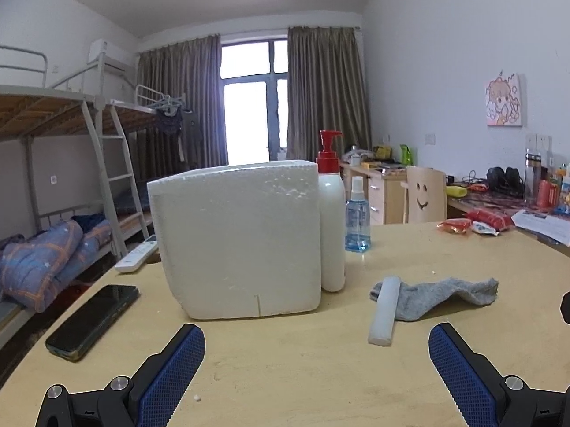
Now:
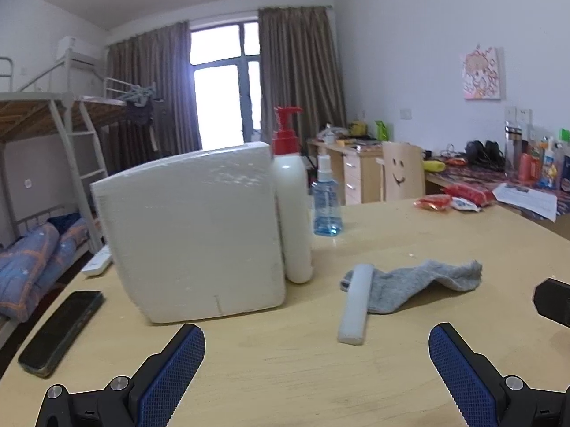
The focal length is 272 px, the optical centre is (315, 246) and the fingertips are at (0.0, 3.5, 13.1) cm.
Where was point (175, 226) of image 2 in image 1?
[227, 229]
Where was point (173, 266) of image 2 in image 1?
[221, 266]
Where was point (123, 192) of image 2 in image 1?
[178, 194]
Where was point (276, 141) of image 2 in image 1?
[319, 161]
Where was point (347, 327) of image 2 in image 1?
[377, 330]
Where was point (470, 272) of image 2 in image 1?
[487, 288]
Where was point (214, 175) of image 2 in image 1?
[268, 186]
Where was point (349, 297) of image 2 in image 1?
[379, 305]
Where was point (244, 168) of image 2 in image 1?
[295, 183]
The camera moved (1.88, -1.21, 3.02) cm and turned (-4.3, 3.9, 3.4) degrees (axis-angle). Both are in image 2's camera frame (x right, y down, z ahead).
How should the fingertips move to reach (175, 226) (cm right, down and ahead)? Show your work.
Same point in image 1: (227, 229)
Lens distortion: too large to triangulate
Depth ≈ 21.5 cm
Right of the camera ≈ -12.3 cm
Down from the camera ≈ -1.7 cm
From the fingertips = (right, down, depth) - fingertips = (-12.3, -1.7, 21.5) - (0.0, 3.5, 13.1) = (-12.3, -5.2, 8.4) cm
Between the fingers? no
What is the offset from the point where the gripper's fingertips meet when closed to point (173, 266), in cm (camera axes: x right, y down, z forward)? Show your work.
Same point in image 1: (221, 266)
Lens distortion: too large to triangulate
Depth ≈ 22.9 cm
Right of the camera ≈ -13.3 cm
Down from the camera ≈ 1.9 cm
From the fingertips = (right, down, depth) - fingertips = (-13.3, 1.9, 22.9) - (0.0, 3.5, 13.1) = (-13.3, -1.6, 9.8) cm
Between the fingers? no
